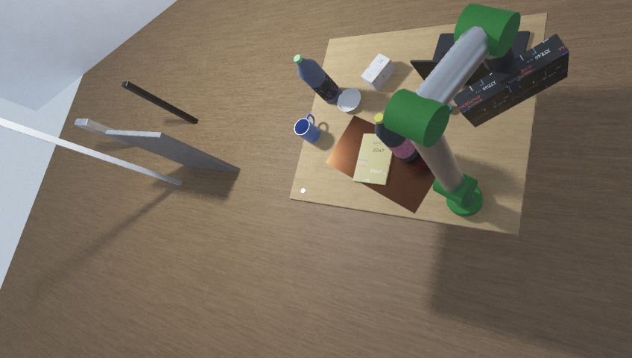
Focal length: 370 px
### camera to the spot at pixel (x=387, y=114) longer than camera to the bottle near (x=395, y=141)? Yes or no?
no

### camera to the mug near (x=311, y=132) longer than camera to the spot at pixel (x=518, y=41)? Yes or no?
yes

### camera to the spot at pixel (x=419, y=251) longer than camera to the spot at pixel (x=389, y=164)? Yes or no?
yes

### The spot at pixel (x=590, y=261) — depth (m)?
1.63 m

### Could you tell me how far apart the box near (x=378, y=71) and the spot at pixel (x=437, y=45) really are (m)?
0.25 m

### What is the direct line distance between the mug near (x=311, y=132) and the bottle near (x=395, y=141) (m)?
0.46 m

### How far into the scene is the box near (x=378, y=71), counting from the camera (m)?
1.51 m

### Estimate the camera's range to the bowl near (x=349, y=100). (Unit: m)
1.63 m

